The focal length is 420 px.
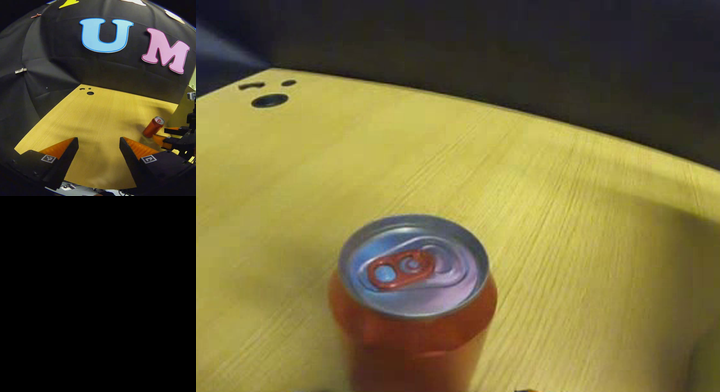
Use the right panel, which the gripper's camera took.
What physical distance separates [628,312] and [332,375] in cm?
20.2

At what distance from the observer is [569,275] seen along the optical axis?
29.2 cm

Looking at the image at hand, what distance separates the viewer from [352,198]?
0.354 metres

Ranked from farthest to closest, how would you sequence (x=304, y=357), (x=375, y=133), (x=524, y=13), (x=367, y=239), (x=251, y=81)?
(x=251, y=81) → (x=375, y=133) → (x=524, y=13) → (x=304, y=357) → (x=367, y=239)

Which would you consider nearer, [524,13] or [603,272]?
[603,272]

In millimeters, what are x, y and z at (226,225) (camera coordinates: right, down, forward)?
(-194, 26, 308)

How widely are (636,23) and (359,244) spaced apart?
381mm

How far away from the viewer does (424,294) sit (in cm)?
13.1

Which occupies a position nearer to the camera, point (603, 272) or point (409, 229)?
point (409, 229)

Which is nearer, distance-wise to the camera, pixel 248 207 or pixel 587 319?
pixel 587 319

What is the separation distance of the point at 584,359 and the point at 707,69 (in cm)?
35.4

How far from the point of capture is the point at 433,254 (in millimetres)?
146

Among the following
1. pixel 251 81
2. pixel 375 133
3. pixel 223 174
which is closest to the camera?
pixel 223 174

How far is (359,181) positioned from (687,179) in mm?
364

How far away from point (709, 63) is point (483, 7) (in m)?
0.254

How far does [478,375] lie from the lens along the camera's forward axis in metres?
0.216

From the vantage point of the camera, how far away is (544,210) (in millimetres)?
359

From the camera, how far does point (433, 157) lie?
421 millimetres

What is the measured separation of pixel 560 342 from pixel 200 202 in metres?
0.333

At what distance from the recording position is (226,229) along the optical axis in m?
0.304

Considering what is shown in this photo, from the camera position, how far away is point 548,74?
18.26 inches

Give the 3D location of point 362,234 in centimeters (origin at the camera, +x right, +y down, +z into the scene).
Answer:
(-3.6, 1.7, 15.4)

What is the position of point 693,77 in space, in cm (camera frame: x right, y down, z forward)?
(25.8, -14.9, 37.9)
